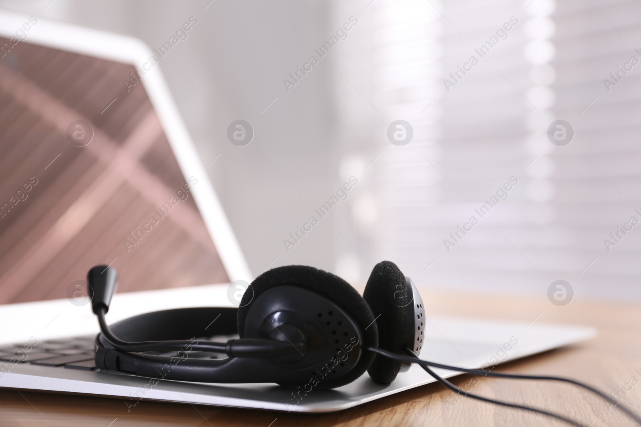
How wide must the gripper open to fit around the headphone ear cup at pixel 327,291? Answer in a sentence. -> To fit around the headphone ear cup at pixel 327,291, the fingers should spread 0.063 meters.
How long would a straight line from the black headphone at pixel 272,330 to the black microphone at pixel 229,348 be? Answer in a sentence. -> Going straight from the black headphone at pixel 272,330 to the black microphone at pixel 229,348 covers 0.022 meters.
